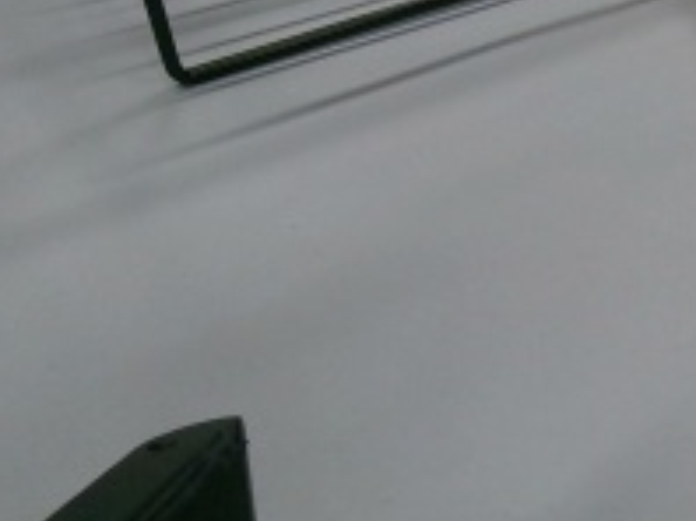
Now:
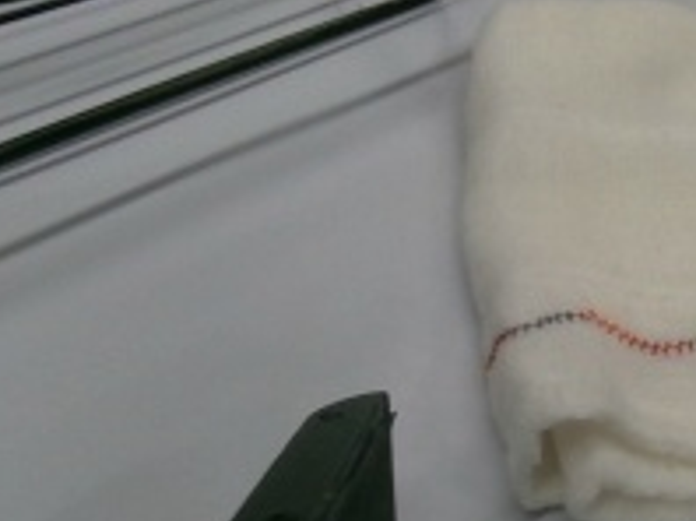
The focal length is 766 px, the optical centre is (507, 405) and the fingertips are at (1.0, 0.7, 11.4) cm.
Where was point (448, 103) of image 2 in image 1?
out of view
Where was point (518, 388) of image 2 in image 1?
out of view
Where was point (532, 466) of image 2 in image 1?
out of view
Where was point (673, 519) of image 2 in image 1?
out of view
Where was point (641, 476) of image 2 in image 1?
out of view
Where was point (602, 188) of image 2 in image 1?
out of view
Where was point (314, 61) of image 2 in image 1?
out of view
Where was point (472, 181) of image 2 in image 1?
out of view
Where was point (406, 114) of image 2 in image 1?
[666, 14]
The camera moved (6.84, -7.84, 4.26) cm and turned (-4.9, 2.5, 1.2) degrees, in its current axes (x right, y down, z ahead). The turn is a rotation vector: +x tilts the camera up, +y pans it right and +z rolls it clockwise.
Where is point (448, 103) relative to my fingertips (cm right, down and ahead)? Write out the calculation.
Same point in image 1: out of view, so can't triangulate
Estimated depth ≈ 21.3 cm
Right of the camera = (x − centre x) × depth ÷ focal length = (448 − 507) × 21.3 ÷ 766 = -1.6 cm
Down from the camera = (y − centre y) × depth ÷ focal length = (103 − 405) × 21.3 ÷ 766 = -8.4 cm
Offset = (right, down, depth) − fingertips = (-1.6, -8.4, 21.3) − (1.0, 0.7, 11.4) = (-2.6, -9.1, 9.9) cm
Is that point where the fingertips would close? no
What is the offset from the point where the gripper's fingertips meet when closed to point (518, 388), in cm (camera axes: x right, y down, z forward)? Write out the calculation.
Same point in image 1: out of view, so can't triangulate
Estimated depth ≈ 14.7 cm
Right of the camera = (x − centre x) × depth ÷ focal length = (518 − 507) × 14.7 ÷ 766 = 0.2 cm
Down from the camera = (y − centre y) × depth ÷ focal length = (388 − 405) × 14.7 ÷ 766 = -0.3 cm
Offset = (right, down, depth) − fingertips = (0.2, -0.3, 14.7) − (1.0, 0.7, 11.4) = (-0.8, -1.0, 3.3) cm
Is that point where the fingertips would close? no
